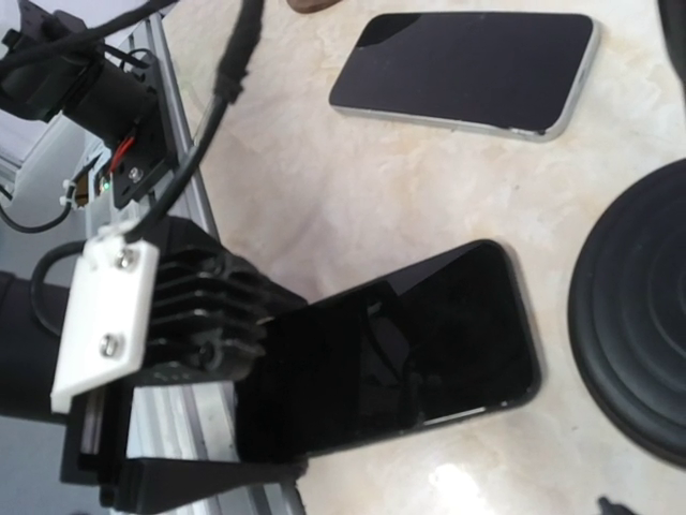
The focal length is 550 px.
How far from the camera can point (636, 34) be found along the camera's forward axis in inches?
8.76

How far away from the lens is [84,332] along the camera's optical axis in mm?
150

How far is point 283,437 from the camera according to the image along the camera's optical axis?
0.792 feet

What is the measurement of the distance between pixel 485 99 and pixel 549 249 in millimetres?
83

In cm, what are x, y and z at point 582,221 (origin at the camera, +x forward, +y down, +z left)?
(20.7, -1.5, -9.8)

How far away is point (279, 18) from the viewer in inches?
16.33

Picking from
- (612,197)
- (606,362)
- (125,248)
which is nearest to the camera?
(125,248)

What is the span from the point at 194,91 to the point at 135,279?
349 mm

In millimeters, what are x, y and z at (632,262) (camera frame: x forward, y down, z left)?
(174, 2, -101)

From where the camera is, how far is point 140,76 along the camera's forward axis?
0.51m

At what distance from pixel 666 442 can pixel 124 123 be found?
17.72 inches

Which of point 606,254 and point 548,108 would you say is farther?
point 548,108

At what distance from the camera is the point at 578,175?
0.707ft

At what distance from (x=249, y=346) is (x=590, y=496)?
0.12 m

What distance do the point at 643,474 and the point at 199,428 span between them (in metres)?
0.22

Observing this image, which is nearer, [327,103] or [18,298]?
[18,298]

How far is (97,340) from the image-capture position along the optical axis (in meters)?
0.14

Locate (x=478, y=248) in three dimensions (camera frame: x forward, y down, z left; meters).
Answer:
(0.222, -0.004, -0.058)

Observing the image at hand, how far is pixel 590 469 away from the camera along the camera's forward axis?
170 mm

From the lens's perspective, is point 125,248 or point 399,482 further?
point 399,482

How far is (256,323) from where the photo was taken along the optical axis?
0.481ft

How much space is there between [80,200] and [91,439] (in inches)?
15.03

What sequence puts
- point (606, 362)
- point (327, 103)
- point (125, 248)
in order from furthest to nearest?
point (327, 103), point (606, 362), point (125, 248)
